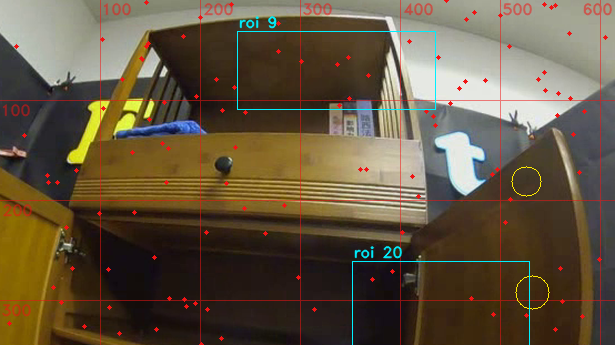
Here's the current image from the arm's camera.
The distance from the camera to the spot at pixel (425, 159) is 116.0 centimetres.
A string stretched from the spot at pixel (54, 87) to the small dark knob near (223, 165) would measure 124.0 centimetres.
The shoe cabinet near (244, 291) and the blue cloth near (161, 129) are 44.2 centimetres apart.
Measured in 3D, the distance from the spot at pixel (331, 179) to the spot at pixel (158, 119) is 63.3 centimetres.
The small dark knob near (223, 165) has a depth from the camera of 50.4 centimetres.
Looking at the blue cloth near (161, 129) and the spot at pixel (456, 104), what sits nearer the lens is the blue cloth near (161, 129).
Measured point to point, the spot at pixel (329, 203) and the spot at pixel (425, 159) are 78.2 centimetres apart.
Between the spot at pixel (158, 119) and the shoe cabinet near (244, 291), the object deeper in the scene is the spot at pixel (158, 119).
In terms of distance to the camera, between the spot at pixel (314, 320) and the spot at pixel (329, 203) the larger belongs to the spot at pixel (314, 320).
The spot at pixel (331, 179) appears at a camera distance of 50.1 centimetres.
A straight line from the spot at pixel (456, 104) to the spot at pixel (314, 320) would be 127.7 centimetres long.
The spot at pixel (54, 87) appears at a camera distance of 120.8 centimetres.
